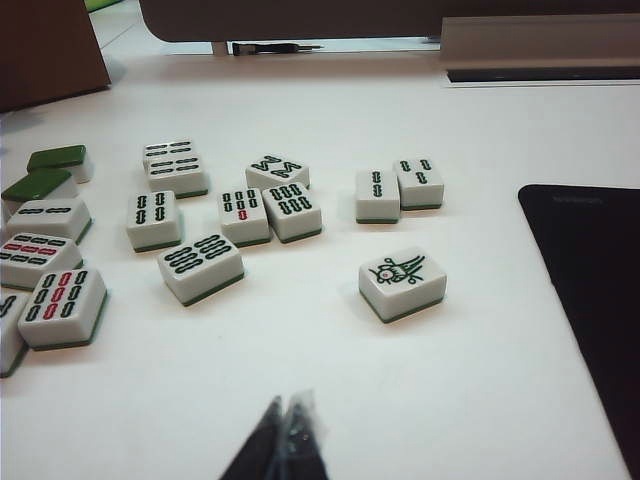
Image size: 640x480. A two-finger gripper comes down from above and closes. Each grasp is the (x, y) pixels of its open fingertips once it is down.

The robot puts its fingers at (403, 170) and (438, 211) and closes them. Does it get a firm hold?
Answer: Yes

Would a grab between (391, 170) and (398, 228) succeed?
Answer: Yes

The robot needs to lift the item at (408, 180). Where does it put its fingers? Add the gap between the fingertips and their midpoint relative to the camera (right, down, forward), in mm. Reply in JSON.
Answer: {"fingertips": [[345, 201], [448, 194]], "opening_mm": 83, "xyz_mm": [55, -35, 364]}

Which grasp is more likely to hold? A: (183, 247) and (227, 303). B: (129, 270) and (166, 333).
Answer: A

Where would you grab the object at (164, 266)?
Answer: [[134, 283], [269, 273]]

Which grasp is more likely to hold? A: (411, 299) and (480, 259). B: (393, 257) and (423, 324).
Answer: B

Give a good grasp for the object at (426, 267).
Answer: [[330, 291], [471, 290]]

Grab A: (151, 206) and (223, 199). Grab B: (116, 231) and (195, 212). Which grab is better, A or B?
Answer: B

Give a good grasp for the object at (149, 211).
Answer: [[117, 233], [195, 218]]

